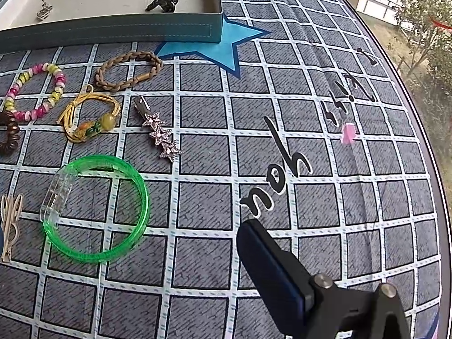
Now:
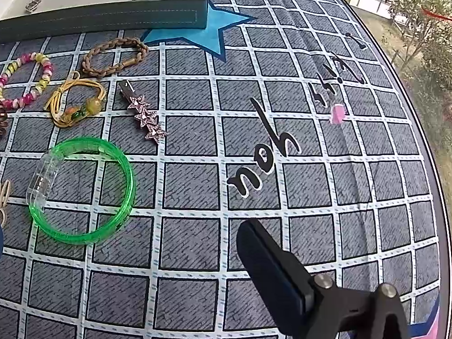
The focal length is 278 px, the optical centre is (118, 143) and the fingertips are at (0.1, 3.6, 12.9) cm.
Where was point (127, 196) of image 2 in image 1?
[142, 216]
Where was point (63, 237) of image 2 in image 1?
[77, 254]
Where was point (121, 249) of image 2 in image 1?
[135, 267]
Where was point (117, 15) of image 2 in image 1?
[131, 27]
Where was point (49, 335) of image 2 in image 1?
out of view
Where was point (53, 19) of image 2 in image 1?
[66, 29]
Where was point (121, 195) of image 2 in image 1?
[136, 214]
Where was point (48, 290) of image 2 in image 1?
[61, 306]
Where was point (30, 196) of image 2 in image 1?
[44, 212]
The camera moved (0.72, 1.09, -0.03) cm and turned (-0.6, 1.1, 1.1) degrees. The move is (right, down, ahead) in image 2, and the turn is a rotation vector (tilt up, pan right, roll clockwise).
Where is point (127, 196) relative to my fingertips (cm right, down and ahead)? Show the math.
In image 1: (142, 216)
Lens distortion: too large to triangulate
Depth ~ 17.3 cm
Right of the camera = (x - centre x) * depth / focal length = (127 - 118) * 17.3 / 278 = 0.6 cm
Down from the camera = (y - centre y) * depth / focal length = (196 - 143) * 17.3 / 278 = 3.3 cm
Offset = (right, down, depth) - fingertips = (0.6, 3.3, 17.3) - (0.1, 3.6, 12.9) = (0.5, -0.3, 4.4) cm
Is that point where the fingertips would close? no
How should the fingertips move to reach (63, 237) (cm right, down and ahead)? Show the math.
In image 1: (77, 254)
Lens distortion: too large to triangulate
Depth ~ 17.0 cm
Right of the camera ~ -3.5 cm
Down from the camera ~ 6.1 cm
Offset = (right, down, depth) - fingertips = (-3.5, 6.1, 17.0) - (0.1, 3.6, 12.9) = (-3.6, 2.5, 4.1) cm
Is that point where the fingertips would close? no
